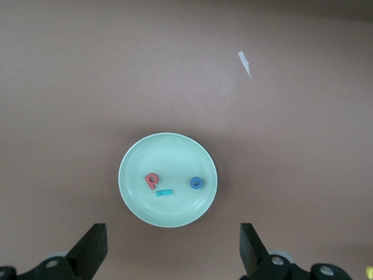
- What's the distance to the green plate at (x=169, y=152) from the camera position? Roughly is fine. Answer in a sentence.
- I'd say 461 millimetres.
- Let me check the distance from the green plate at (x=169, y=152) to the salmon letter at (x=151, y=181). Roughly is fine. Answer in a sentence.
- The distance is about 72 millimetres.
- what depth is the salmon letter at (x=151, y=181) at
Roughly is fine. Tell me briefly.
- Roughly 471 millimetres from the viewpoint.
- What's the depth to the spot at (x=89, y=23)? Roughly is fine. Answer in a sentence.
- It's 429 millimetres away.
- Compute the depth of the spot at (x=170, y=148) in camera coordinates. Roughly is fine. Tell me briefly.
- Depth: 460 millimetres.
